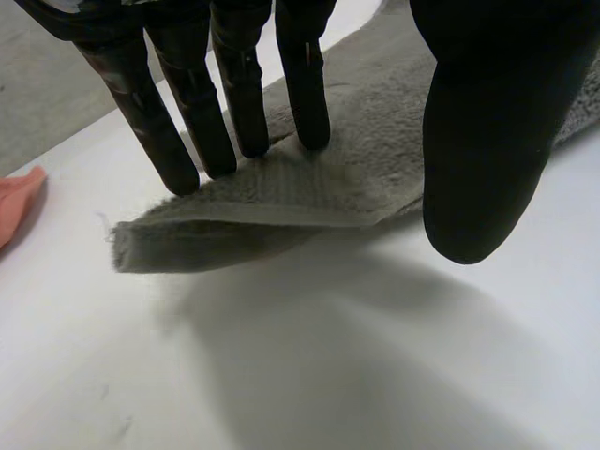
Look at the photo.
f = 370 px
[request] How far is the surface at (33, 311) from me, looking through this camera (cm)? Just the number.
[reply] 22.1
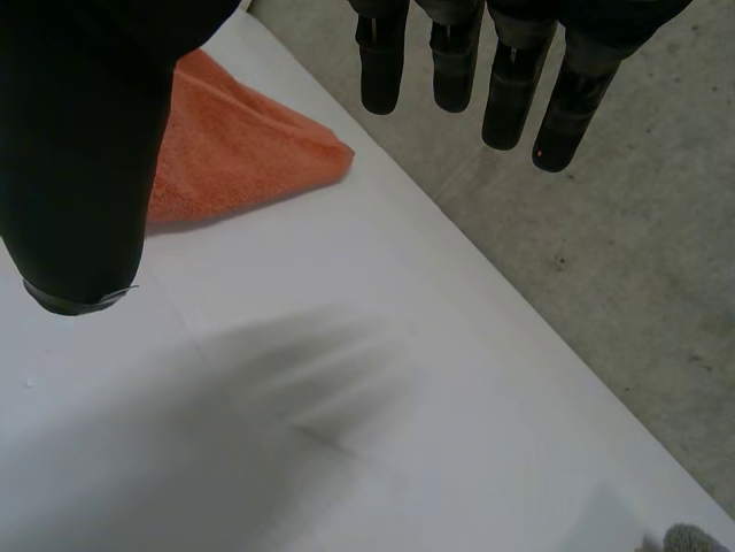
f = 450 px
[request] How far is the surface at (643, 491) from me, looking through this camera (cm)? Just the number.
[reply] 45.4
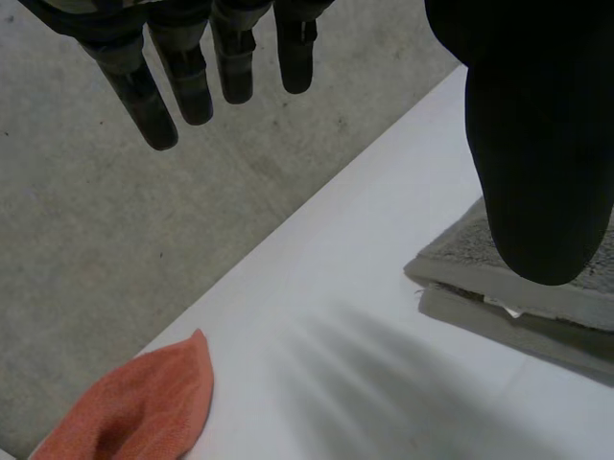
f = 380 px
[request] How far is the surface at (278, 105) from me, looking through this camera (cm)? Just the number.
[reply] 69.9
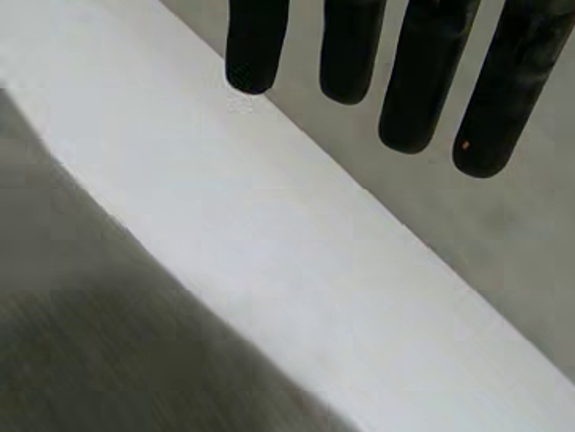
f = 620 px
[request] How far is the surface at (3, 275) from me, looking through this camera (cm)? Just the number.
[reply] 23.9
